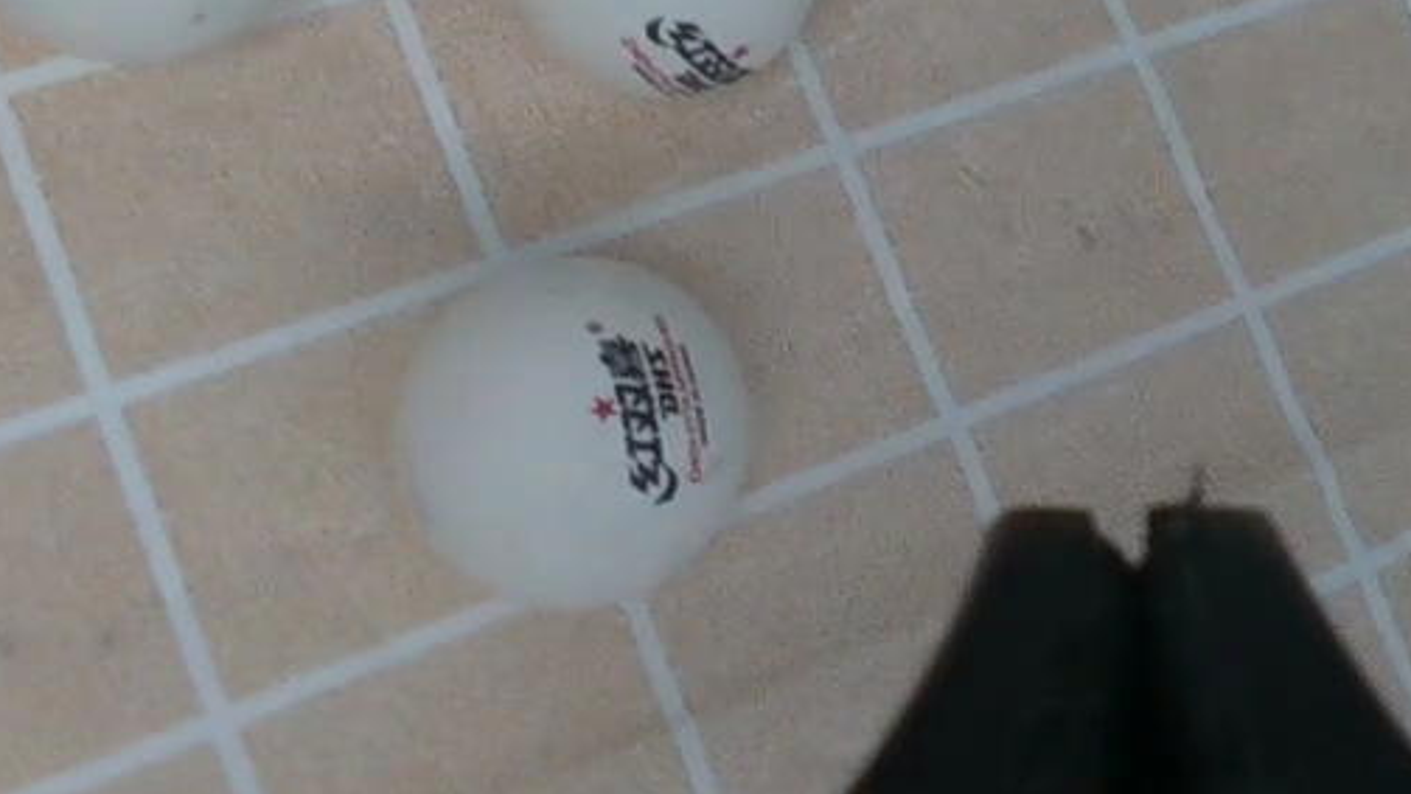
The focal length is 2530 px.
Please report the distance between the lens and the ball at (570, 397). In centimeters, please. The depth is 27.8 cm.
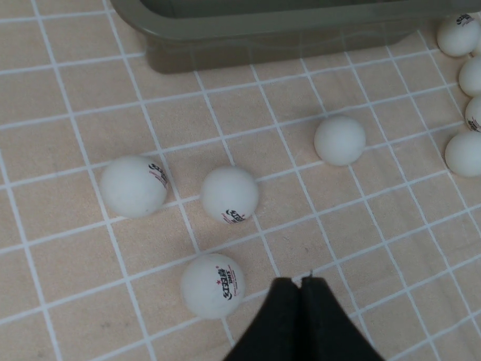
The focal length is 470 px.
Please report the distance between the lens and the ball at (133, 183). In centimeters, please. The depth is 28.8 cm.
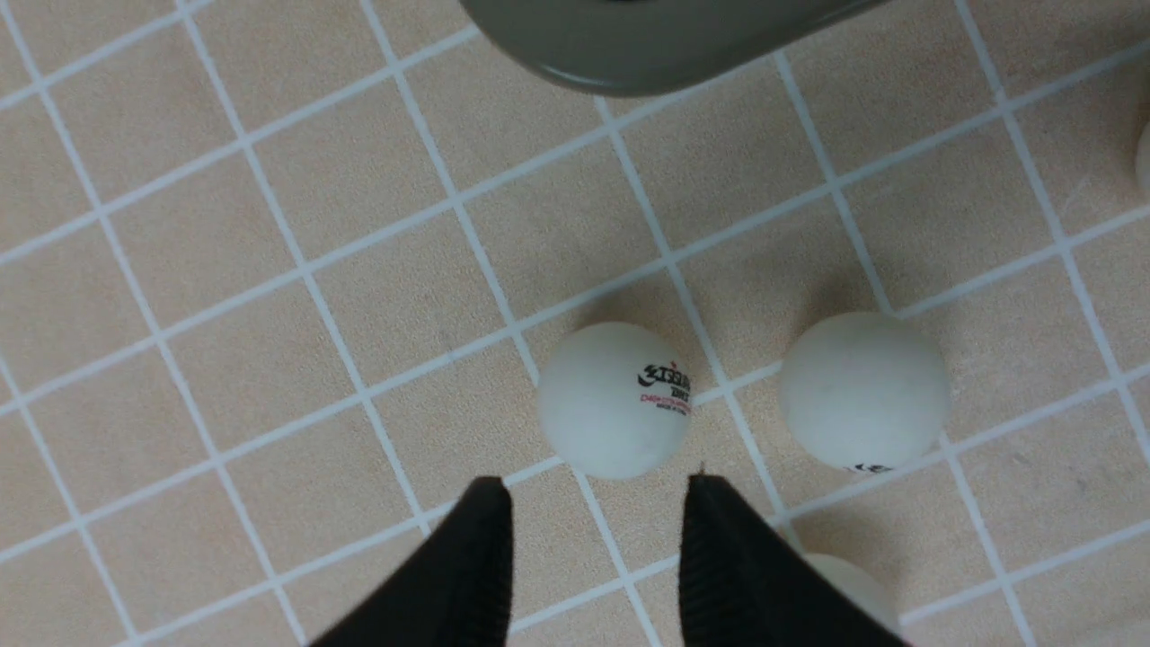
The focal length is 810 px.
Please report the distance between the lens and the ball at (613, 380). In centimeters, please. The depth is 19.4 cm.
